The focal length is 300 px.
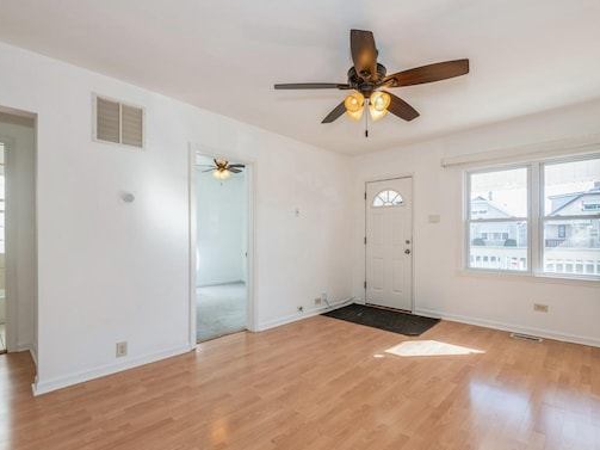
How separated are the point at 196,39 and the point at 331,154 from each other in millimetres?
3129

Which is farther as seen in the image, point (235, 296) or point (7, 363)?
point (235, 296)

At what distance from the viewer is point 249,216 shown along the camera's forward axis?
4.10 metres

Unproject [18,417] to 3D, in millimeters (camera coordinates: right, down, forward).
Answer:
(-1943, 1338, 2170)

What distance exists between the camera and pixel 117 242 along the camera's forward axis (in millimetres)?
2914

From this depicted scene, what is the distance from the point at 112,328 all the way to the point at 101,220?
997mm

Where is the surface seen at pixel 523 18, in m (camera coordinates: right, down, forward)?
(1.48, -1.36, 1.98)

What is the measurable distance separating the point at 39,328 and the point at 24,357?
1200mm

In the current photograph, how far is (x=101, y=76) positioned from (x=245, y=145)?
1.55 metres

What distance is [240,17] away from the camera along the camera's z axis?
2.07 metres

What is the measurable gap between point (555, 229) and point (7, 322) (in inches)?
251

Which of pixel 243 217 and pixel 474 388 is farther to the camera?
pixel 243 217

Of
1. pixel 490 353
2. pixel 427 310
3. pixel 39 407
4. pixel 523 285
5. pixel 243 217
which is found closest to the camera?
pixel 39 407

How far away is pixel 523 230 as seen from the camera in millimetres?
3798

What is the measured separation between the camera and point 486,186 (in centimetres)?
416

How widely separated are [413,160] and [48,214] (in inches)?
177

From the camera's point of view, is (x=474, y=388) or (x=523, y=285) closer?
(x=474, y=388)

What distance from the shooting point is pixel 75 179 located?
2718 mm

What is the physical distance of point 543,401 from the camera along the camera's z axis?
85.6 inches

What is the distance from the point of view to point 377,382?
2545 millimetres

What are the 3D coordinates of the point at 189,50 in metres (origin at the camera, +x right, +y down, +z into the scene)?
(-0.85, -1.35, 2.47)

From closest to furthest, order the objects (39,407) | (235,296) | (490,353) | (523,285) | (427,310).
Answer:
(39,407)
(490,353)
(523,285)
(427,310)
(235,296)

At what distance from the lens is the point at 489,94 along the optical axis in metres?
3.07
